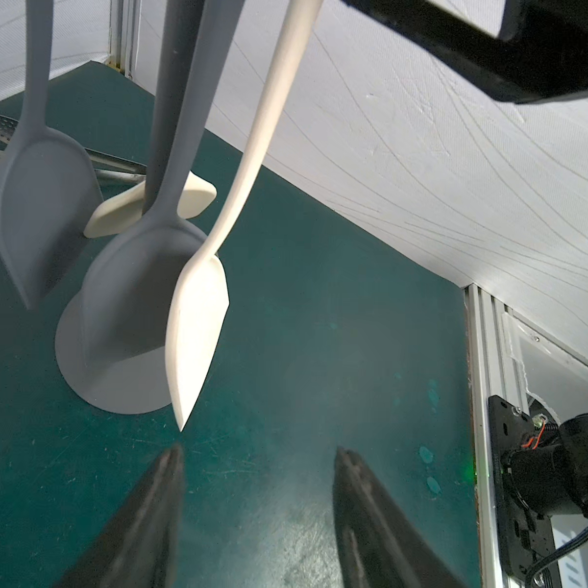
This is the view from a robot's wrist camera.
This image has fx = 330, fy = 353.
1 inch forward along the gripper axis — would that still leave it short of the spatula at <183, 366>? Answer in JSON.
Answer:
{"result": true}
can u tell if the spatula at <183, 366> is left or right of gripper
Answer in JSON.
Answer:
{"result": "left"}
